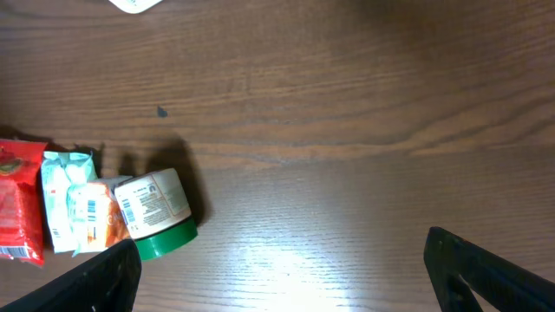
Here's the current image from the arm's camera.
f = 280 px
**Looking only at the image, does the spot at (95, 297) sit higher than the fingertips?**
No

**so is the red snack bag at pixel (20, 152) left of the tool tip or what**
Yes

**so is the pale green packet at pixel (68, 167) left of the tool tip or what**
Yes

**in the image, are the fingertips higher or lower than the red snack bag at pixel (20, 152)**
Lower

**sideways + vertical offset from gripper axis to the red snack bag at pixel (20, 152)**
Left: 0.327 metres / down: 0.075 metres

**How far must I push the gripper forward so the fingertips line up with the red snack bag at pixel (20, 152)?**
0.251 metres

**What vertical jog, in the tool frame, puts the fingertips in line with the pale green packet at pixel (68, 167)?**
Down: 0.085 metres

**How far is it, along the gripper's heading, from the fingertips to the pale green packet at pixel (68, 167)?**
0.229 metres

